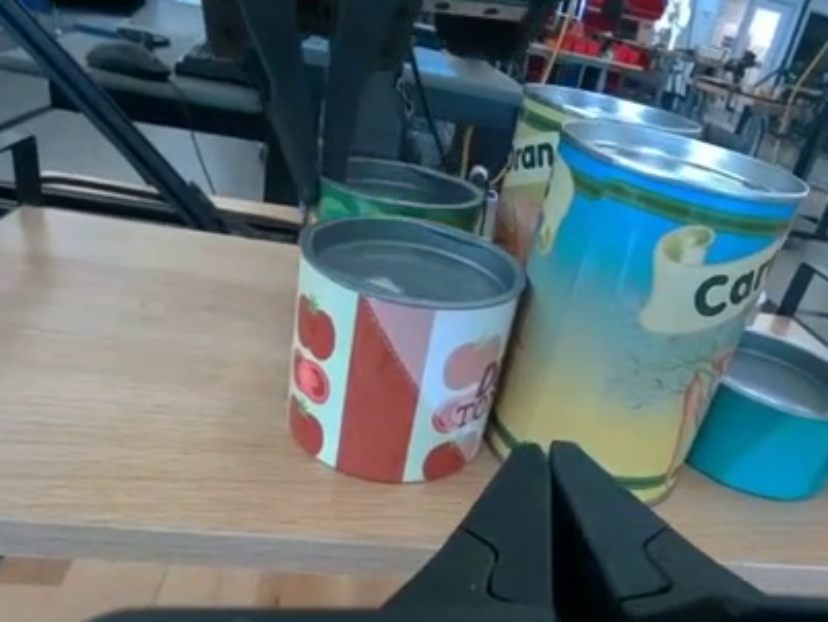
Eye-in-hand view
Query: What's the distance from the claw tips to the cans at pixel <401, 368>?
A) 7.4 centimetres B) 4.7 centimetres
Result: A
